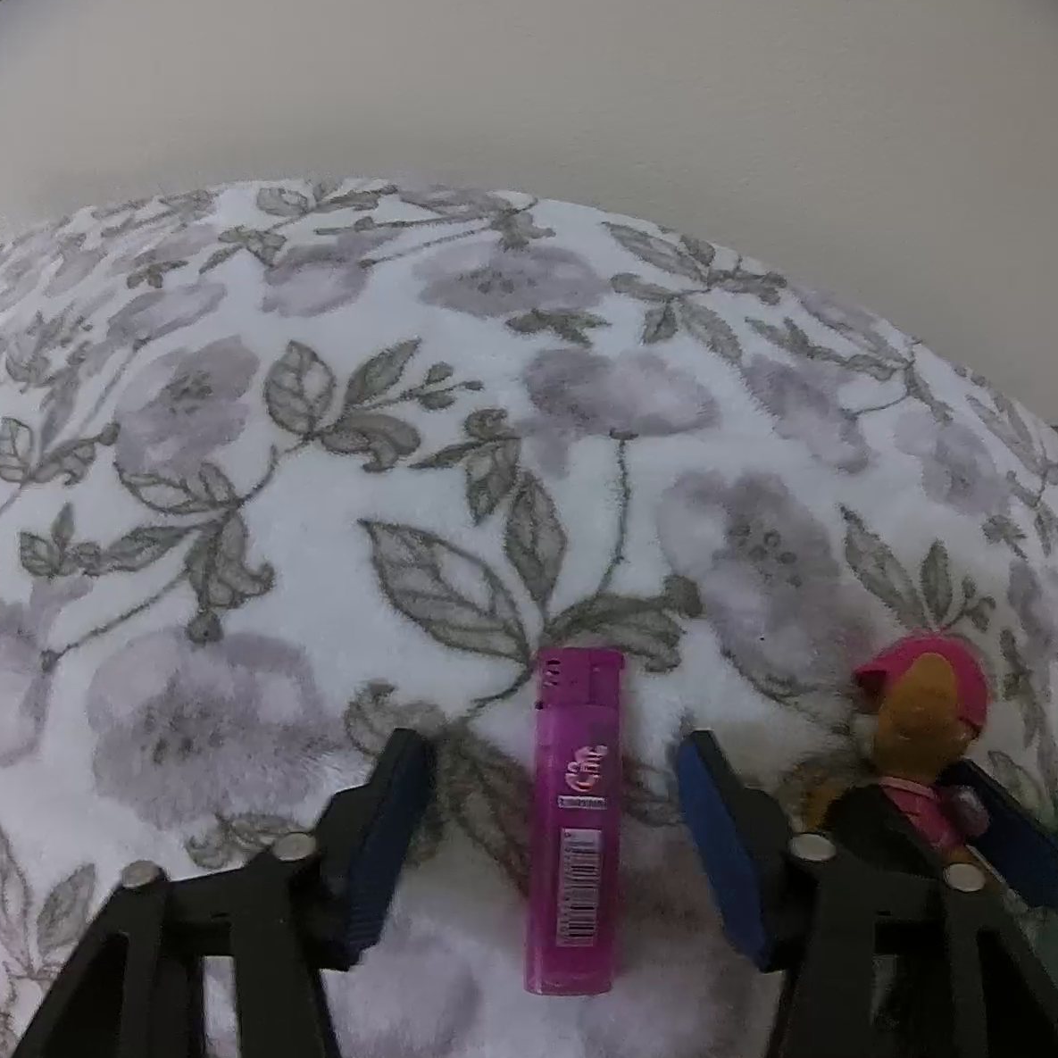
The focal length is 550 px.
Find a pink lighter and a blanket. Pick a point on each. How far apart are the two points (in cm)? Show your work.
Pink lighter: pixel (574, 823), depth ~ 11.0 cm
Blanket: pixel (283, 526), depth ~ 14.3 cm
Difference across the image ~ 10.6 cm
Depth difference = 14.3 - 11.0 = 3.3 cm
Straight-line distance = sqrt(difference across the image**2 + depth difference**2) = sqrt(10.6**2 + 3.3**2) = 11.1 cm
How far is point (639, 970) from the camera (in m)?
0.106
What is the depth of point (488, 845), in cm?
11.6
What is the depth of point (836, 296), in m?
0.232
